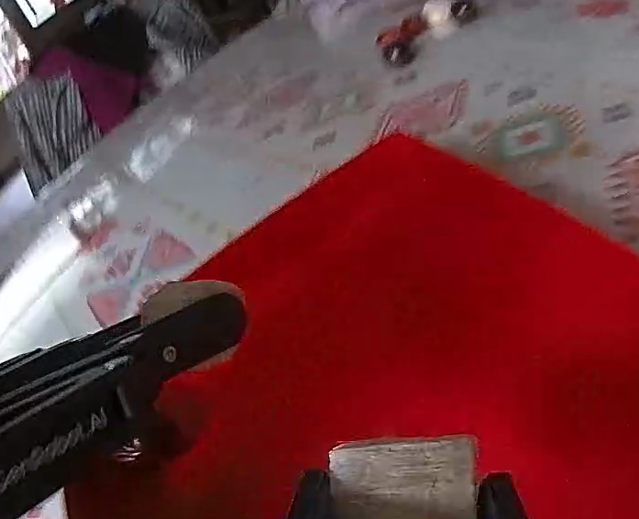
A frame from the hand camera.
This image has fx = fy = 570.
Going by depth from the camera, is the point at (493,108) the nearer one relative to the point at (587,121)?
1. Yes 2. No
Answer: 2
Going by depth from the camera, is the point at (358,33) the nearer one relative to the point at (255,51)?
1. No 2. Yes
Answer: 2
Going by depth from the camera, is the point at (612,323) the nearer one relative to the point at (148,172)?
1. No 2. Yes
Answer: 2
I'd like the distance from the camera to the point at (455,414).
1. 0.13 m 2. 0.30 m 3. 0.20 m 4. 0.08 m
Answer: 3
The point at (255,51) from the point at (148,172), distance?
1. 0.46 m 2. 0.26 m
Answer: 2
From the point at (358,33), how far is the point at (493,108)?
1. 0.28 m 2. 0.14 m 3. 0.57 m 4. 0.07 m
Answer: 1
